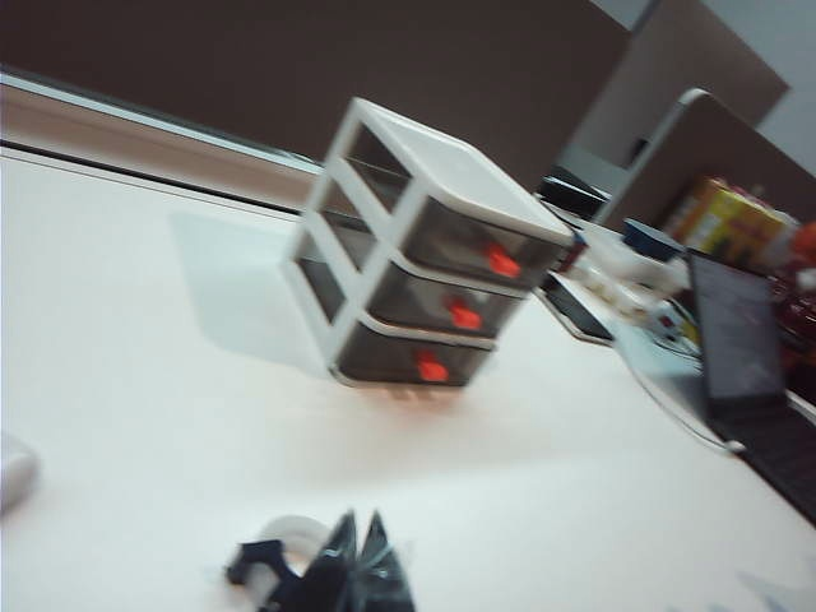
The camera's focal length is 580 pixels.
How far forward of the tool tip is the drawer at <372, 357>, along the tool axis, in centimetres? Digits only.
28.0
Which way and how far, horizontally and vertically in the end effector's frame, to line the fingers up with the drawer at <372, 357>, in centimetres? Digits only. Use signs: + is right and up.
-2.6, -15.3
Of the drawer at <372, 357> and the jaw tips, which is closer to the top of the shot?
the drawer at <372, 357>
